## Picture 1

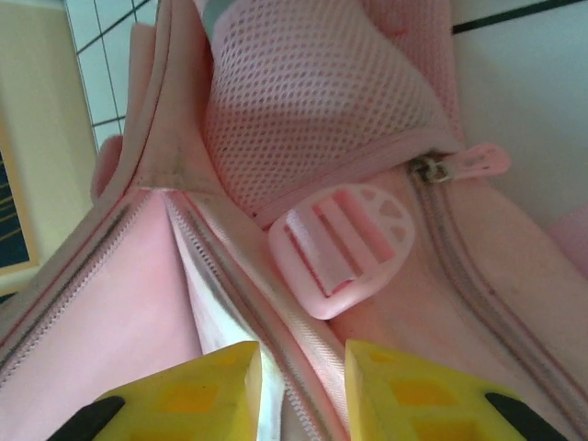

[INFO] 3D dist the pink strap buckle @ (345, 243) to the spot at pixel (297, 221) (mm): 16
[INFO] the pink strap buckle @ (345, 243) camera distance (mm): 104
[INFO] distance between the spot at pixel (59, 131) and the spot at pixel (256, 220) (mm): 573
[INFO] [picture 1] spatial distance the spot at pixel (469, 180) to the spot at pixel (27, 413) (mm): 173
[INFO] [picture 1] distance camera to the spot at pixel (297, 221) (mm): 109
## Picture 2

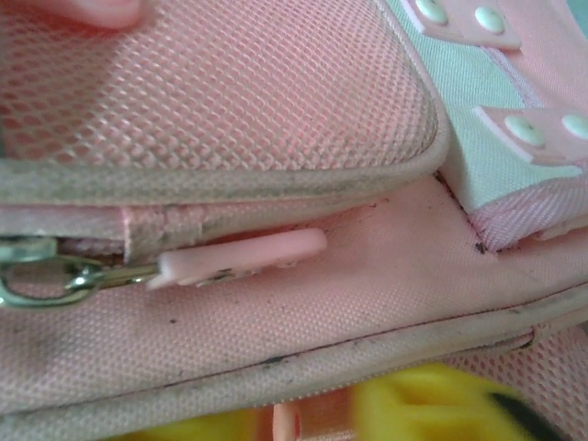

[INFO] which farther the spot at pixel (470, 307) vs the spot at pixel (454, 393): spot at pixel (470, 307)
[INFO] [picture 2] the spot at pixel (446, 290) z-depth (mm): 83
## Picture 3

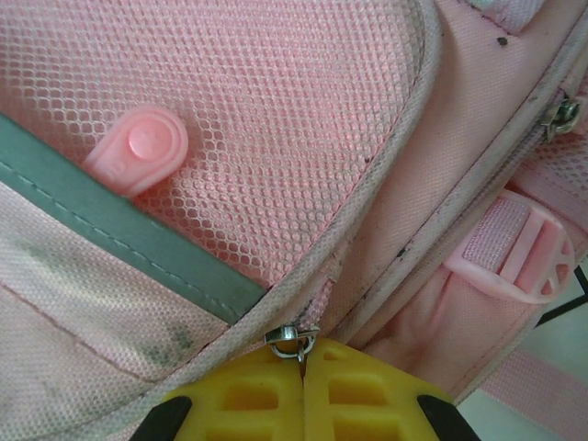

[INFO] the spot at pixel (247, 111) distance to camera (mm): 90
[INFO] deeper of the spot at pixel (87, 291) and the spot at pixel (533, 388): spot at pixel (533, 388)
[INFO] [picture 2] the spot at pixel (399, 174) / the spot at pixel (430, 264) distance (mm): 24
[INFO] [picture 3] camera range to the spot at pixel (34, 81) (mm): 84
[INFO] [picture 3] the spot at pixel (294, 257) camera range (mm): 85
